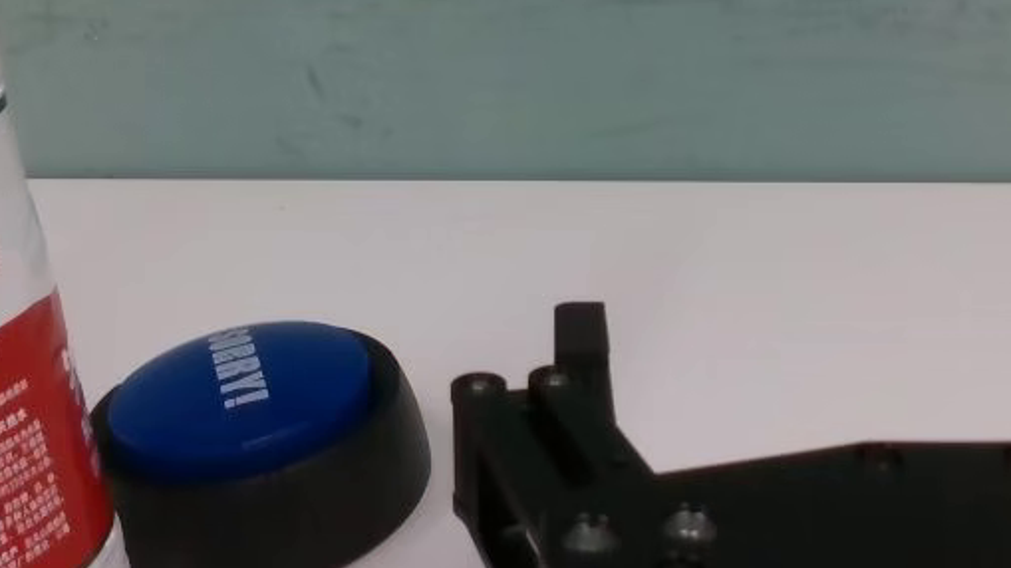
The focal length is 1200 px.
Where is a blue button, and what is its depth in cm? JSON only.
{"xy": [245, 402], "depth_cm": 28.5}
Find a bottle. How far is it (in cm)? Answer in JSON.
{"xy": [2, 523], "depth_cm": 21.5}
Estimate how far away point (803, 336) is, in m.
0.37
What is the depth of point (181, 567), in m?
0.27
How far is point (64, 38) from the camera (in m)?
0.56
